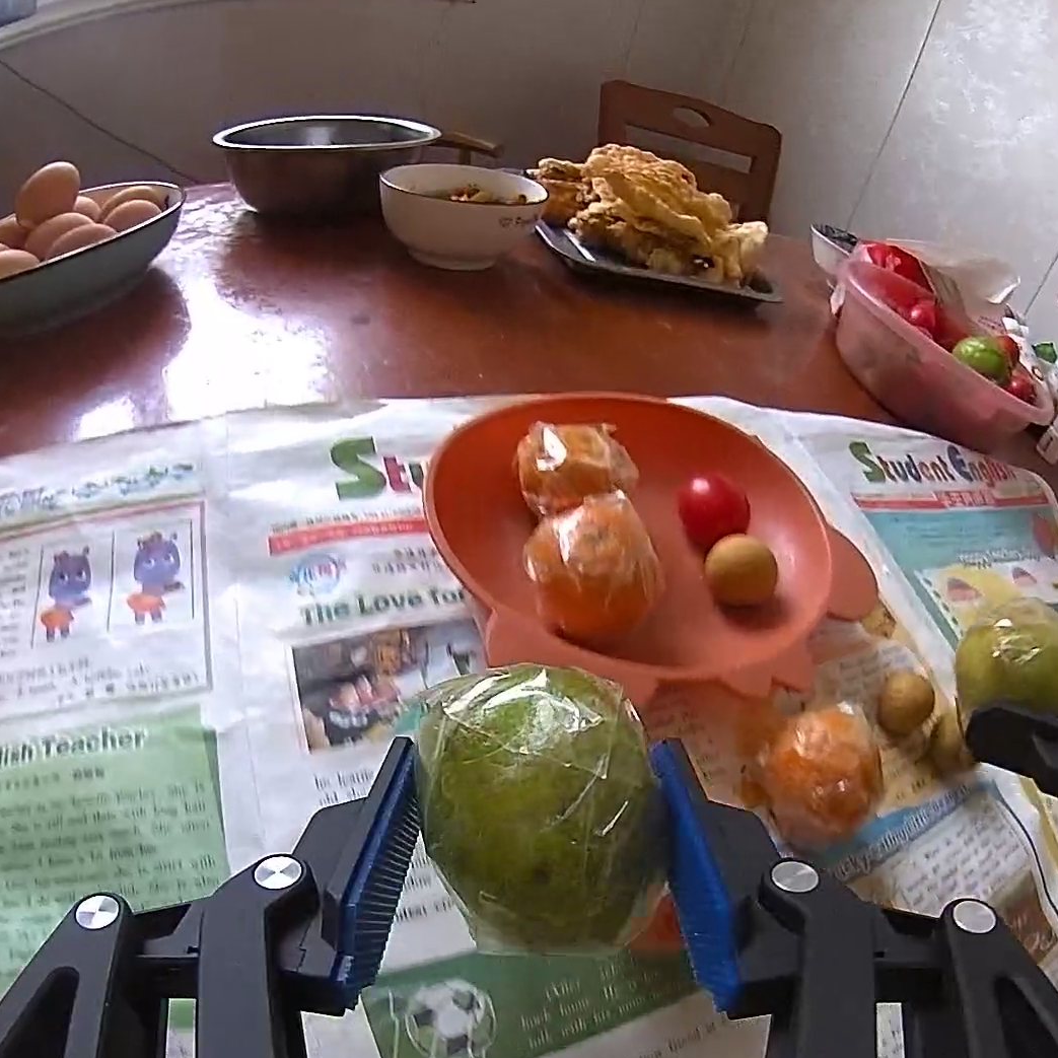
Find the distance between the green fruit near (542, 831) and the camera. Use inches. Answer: 3.6
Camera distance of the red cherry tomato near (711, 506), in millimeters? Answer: 226
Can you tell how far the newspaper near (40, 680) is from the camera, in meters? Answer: 0.149
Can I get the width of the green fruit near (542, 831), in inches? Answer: 1.6
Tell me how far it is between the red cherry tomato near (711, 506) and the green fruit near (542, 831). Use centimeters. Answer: 16.7
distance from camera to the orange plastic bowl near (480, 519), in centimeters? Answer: 21.1
